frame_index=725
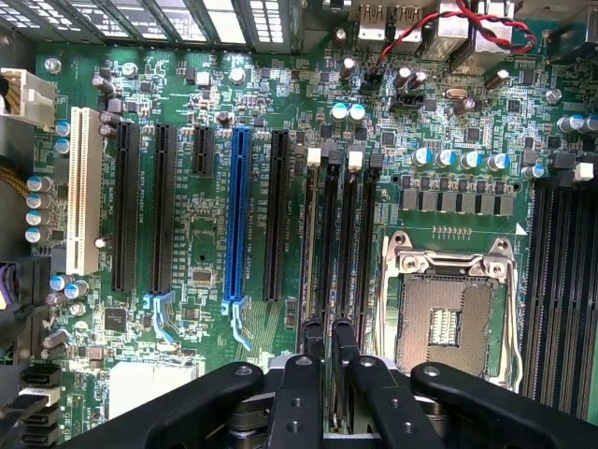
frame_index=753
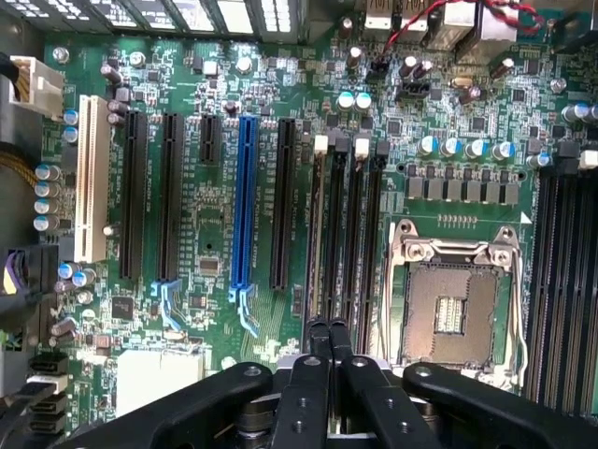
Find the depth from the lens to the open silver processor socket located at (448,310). 20.3 cm
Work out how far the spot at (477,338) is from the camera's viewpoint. 20.3 cm
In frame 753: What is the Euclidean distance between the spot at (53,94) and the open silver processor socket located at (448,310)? 24.2 cm
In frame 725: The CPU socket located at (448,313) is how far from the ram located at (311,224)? 8.9 cm
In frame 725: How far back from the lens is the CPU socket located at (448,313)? 20.1 cm
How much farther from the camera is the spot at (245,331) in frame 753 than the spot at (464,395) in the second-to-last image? 11.3 cm
